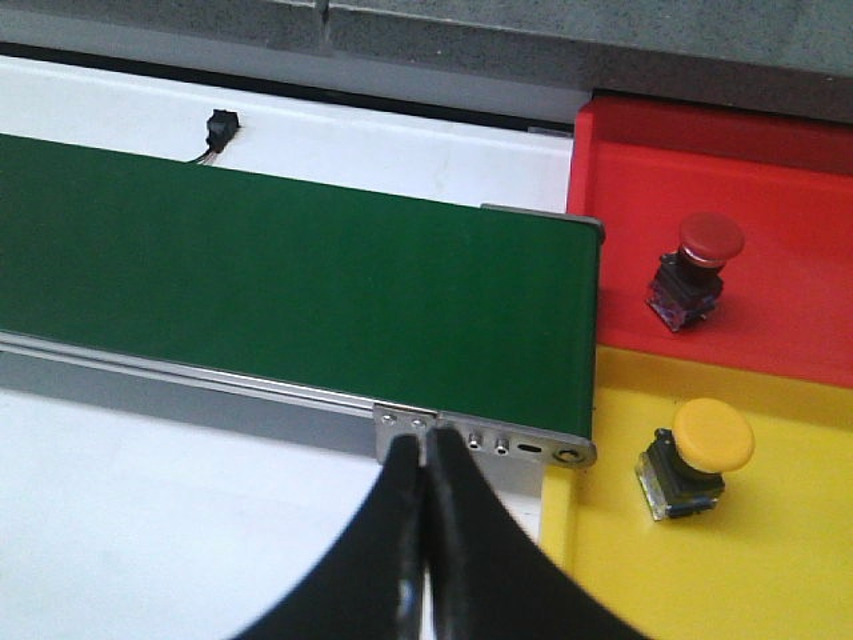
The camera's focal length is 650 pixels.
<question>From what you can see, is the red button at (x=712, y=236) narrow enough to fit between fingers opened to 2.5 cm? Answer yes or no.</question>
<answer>no</answer>
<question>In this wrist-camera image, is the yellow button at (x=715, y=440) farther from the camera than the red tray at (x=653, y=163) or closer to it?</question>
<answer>closer</answer>
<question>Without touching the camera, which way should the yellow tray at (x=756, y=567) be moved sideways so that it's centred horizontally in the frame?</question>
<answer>left</answer>
